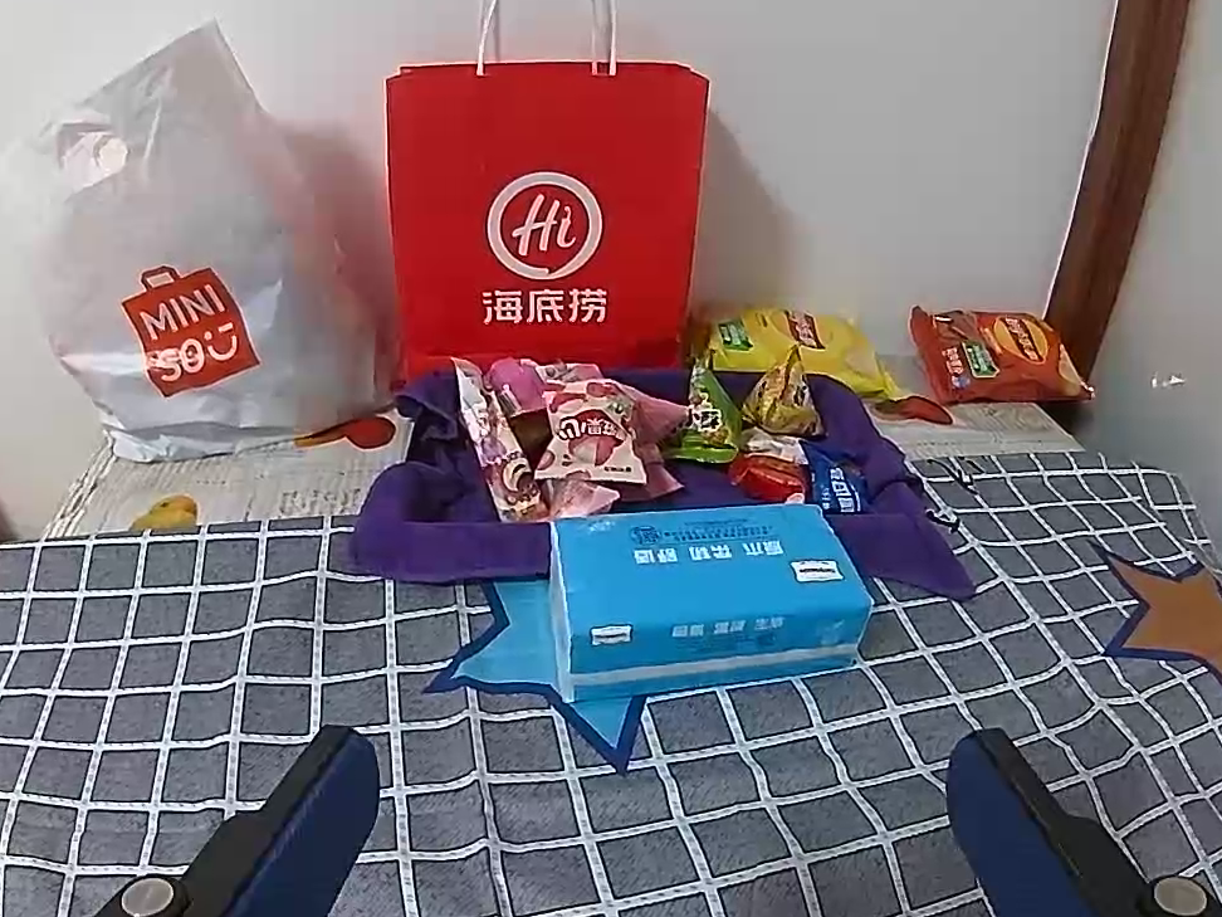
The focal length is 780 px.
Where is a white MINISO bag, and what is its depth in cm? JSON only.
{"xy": [198, 300], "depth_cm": 45.9}
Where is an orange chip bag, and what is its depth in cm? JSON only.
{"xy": [973, 351], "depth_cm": 70.7}
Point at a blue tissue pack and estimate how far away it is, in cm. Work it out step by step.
Location: (700, 595)
Opposite edges: (553, 610), (863, 586)
Size in pixels = √((863 - 553)² + (610 - 586)²) = 311 px
Physical size ≈ 15.7 cm
Depth = focal length × physical size / size in pixels = 780 × 15.7 / 311 = 39.4 cm
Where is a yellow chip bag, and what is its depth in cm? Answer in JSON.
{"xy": [756, 340], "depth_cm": 65.7}
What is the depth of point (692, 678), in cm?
39.0
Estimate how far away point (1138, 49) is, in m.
0.557
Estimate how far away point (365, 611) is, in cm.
42.0
